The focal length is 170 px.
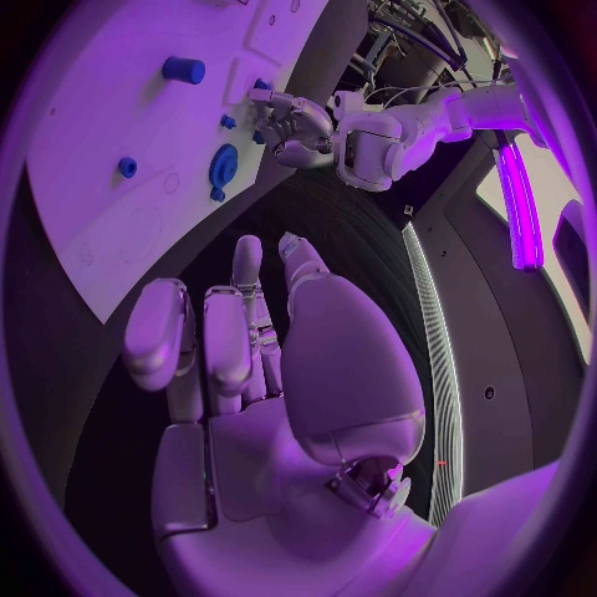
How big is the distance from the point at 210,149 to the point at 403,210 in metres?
3.014

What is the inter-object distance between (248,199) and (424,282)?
195.9 centimetres

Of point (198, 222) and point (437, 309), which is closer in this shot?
point (198, 222)

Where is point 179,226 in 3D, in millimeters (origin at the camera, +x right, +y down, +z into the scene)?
(-176, -88, 215)

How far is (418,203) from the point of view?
2.224m

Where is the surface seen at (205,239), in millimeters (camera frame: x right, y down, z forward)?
(-196, -106, 336)

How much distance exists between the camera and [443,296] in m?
1.292

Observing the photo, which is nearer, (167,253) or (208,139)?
(208,139)

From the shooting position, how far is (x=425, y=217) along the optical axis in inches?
82.02

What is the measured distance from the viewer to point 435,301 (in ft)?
4.423

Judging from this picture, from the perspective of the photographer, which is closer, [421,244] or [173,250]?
[173,250]

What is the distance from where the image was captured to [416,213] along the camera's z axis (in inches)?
89.53

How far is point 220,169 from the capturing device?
0.710ft

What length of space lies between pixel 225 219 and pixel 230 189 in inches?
3.38

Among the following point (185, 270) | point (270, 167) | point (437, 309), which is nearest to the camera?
point (185, 270)

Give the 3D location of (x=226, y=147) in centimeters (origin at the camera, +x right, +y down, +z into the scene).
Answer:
(-10.2, -18.5, 20.5)

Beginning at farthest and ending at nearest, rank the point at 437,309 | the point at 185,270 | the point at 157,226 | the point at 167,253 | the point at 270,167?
the point at 437,309 → the point at 270,167 → the point at 185,270 → the point at 167,253 → the point at 157,226

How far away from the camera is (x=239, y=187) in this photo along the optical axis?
1.094 ft

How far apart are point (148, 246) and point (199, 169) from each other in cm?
11.1

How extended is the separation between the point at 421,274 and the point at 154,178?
2257 mm

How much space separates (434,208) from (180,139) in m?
3.158

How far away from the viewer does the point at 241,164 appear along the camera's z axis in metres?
0.286

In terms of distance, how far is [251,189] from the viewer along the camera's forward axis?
41.9 cm
